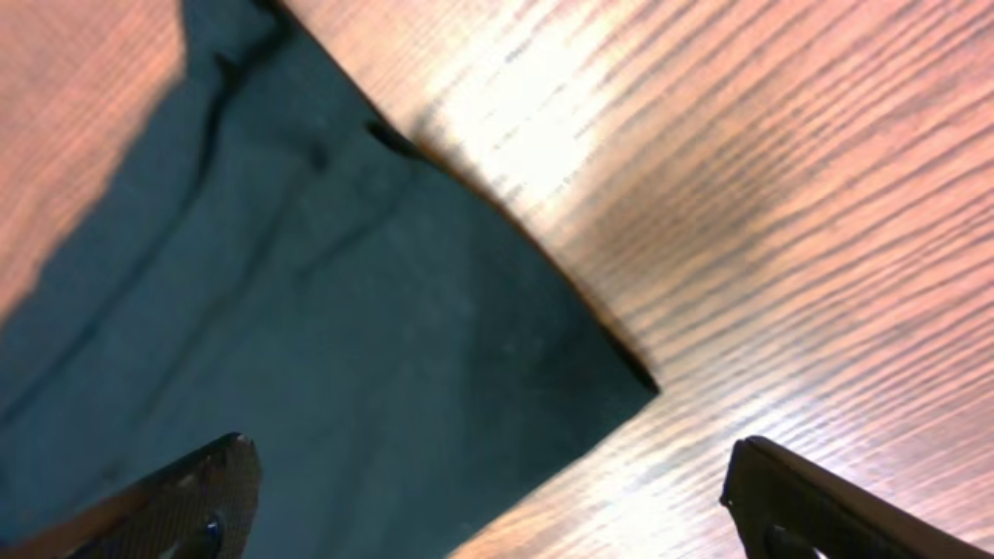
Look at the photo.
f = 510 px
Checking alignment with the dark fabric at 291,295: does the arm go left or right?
Left.
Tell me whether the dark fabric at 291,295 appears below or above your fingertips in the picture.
Above.
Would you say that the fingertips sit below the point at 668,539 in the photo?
No.
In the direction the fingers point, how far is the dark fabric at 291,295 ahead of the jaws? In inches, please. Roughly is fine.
6in.
